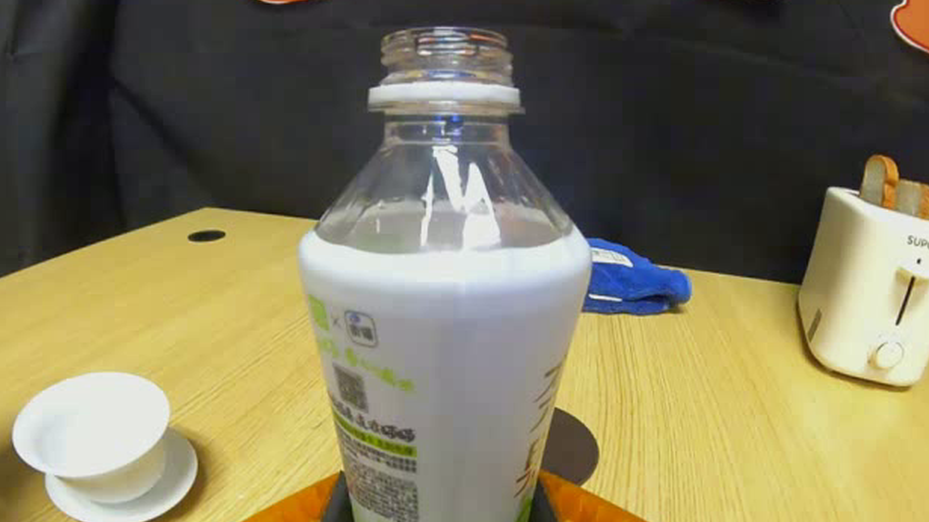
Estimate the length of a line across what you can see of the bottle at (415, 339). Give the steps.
Actual size ≈ 5.0 cm
Edge pixels: (321, 357), (580, 308)
Size in pixels = √((580 - 321)² + (357 - 308)²) = 264 px
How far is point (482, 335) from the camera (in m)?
0.08
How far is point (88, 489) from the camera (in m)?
0.16
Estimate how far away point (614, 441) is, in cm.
26.0
